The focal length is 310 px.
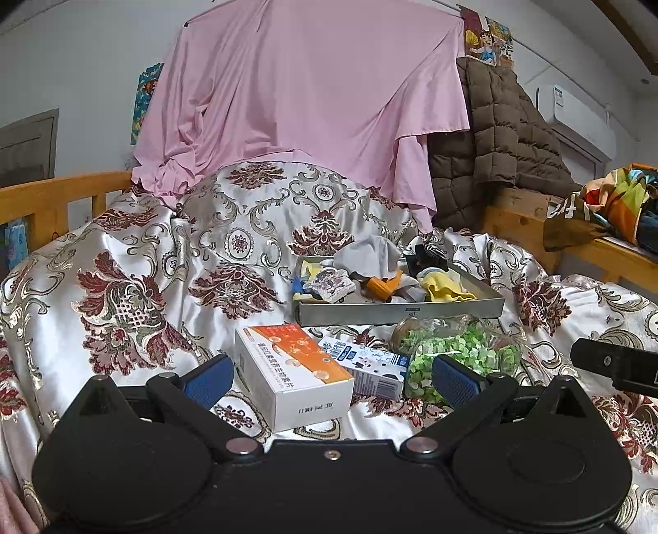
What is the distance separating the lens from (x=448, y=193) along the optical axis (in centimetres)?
90.5

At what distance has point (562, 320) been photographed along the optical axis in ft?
1.366

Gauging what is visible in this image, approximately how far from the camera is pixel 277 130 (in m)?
1.035

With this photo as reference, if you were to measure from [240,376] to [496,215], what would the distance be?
850mm

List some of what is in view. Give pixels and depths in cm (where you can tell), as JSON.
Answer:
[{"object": "satin floral bedspread", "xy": [134, 284]}, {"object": "pink sheet", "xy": [313, 107], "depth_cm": 107.5}]

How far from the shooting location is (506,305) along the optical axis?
1.621 ft

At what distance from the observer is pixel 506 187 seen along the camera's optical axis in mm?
816

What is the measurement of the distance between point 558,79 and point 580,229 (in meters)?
1.701

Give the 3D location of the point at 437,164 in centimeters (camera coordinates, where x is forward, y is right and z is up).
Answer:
(94.5, 35.1, 40.4)

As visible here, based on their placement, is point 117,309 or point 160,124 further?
point 160,124

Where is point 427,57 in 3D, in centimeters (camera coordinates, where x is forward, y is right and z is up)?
(106.1, 42.2, 102.1)

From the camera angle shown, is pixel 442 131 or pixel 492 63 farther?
pixel 492 63

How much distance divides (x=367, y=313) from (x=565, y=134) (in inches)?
72.93

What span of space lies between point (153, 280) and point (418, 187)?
80.7cm

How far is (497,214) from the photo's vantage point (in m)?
0.826

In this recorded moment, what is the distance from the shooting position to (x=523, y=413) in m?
0.083

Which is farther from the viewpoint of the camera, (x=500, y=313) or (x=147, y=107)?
(x=147, y=107)

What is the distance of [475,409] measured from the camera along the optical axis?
75 mm
